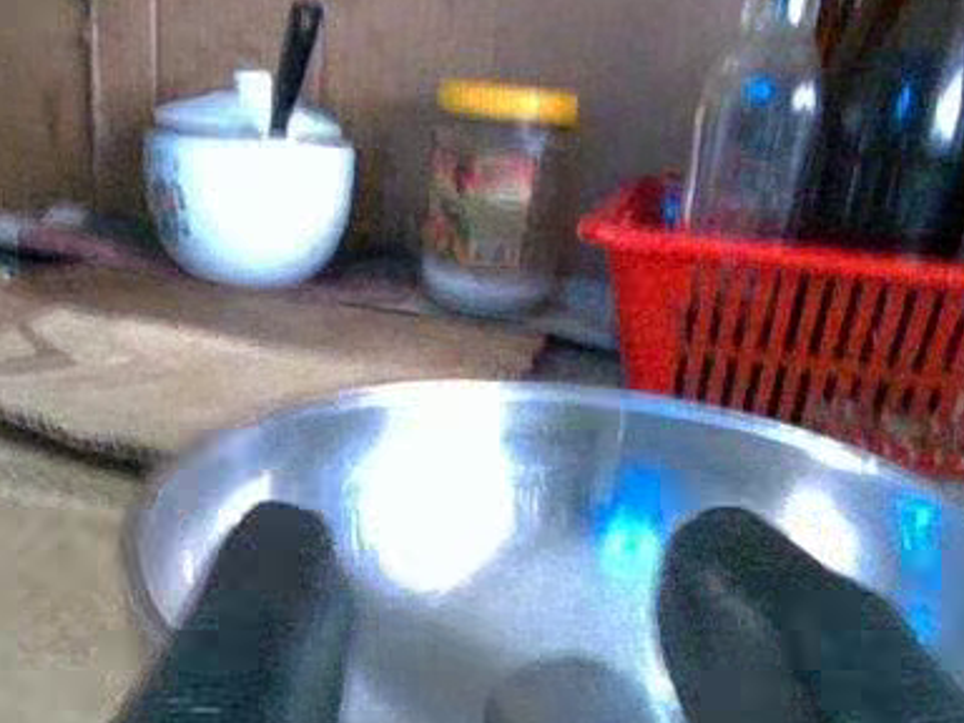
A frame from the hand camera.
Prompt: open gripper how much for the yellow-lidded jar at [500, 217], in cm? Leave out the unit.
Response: 7.2

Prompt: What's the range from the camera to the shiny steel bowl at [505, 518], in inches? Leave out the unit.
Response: 8.2

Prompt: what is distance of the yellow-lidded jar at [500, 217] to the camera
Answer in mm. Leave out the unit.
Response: 516

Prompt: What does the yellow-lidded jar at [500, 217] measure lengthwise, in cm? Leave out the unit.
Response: 11.4

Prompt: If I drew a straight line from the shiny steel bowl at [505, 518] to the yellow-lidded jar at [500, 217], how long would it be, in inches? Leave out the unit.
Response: 13.3

